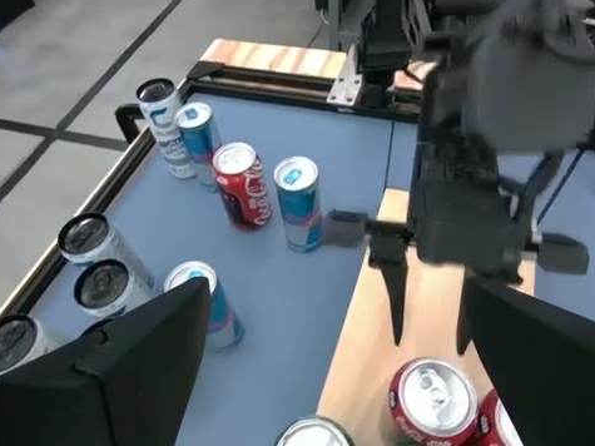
Measuring horizontal pixel position from the image's left edge, is the silver can @ (15, 340) farther from that edge than the Coke can @ (434, 394)?
no
Advising a photographer using on-camera flash on two matching objects: which risks being underexposed, the Coke can @ (434, 394) or the blue-topped can @ (297, 169)?
the blue-topped can
In the picture, if the silver can @ (15, 340) slid a little to the right, would the sideways gap between the silver can @ (15, 340) and the Coke can @ (434, 394) widen?
no
If the image is read out row by row starting from the top, is the red can @ (236, 162) reached after the silver can @ (15, 340)?
no
In pixel coordinates with the origin at the top-left and y increasing downward, which has the smaller y value: the silver can @ (15, 340) or the red can @ (236, 162)?
the red can
Would the Coke can @ (434, 394) have a bigger row number than the blue-topped can @ (297, 169) in an image array where row 0 is the top?
yes
